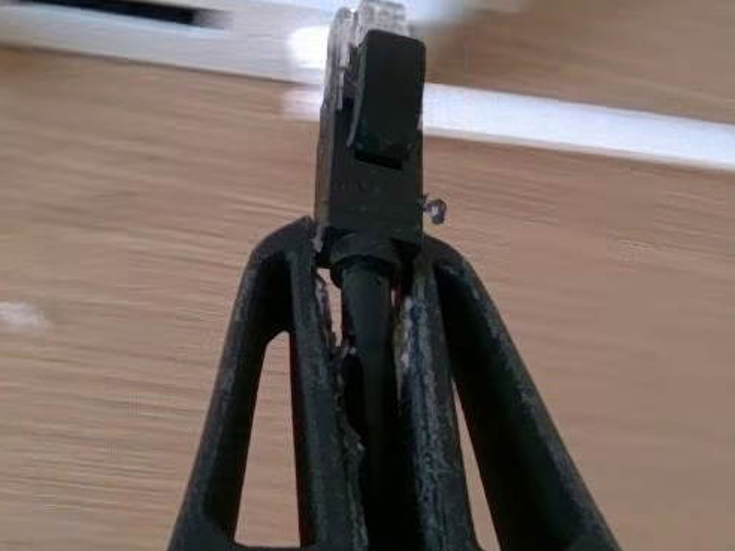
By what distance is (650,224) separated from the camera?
0.935 feet

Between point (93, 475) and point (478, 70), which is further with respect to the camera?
point (478, 70)

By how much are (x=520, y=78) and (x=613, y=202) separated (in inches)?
1.81

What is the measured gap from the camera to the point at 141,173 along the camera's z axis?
0.828 feet

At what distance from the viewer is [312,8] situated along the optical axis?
245mm

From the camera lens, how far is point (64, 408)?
0.220 meters

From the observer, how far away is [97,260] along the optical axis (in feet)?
0.781

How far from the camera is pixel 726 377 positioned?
27.2 centimetres

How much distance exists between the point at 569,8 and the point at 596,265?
9.0cm

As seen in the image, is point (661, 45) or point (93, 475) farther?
point (661, 45)

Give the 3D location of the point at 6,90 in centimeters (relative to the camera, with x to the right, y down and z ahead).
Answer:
(-9.6, -5.0, 25.3)

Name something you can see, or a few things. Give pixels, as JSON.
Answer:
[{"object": "black ethernet cable", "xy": [366, 347]}]

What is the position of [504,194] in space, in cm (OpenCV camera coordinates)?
(3.8, -2.3, 27.4)

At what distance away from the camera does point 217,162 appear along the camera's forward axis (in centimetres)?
25.9

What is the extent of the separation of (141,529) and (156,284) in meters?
0.061

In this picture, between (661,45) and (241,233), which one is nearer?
(241,233)

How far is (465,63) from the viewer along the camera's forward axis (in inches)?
11.43
